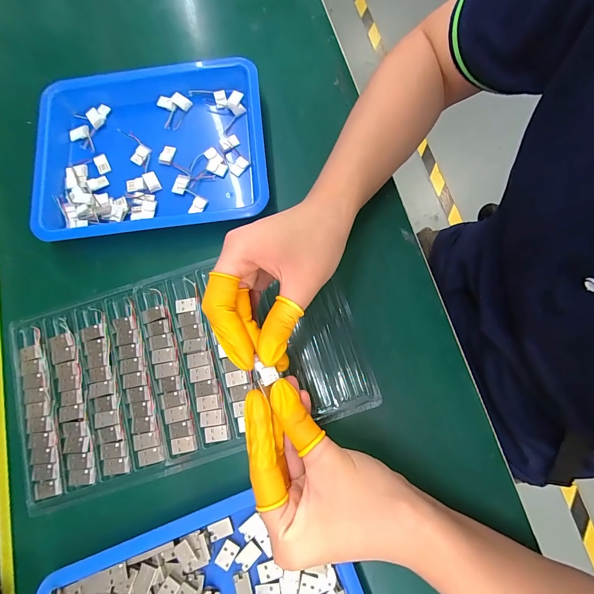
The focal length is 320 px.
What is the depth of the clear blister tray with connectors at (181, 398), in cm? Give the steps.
Opposite edges: (18, 424), (353, 316)
Actual size ≈ 30.4 cm
Size in pixels = √((353 - 18)² + (424 - 316)²) = 352 px
Depth = focal length · actual size / size in pixels = 320 · 30.4 / 352 = 27.6 cm
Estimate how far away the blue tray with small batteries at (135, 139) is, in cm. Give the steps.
Opposite edges: (34, 163), (264, 134)
Actual size ≈ 22.1 cm
Size in pixels = √((264 - 34)² + (163 - 134)²) = 232 px
Depth = focal length · actual size / size in pixels = 320 · 22.1 / 232 = 30.5 cm
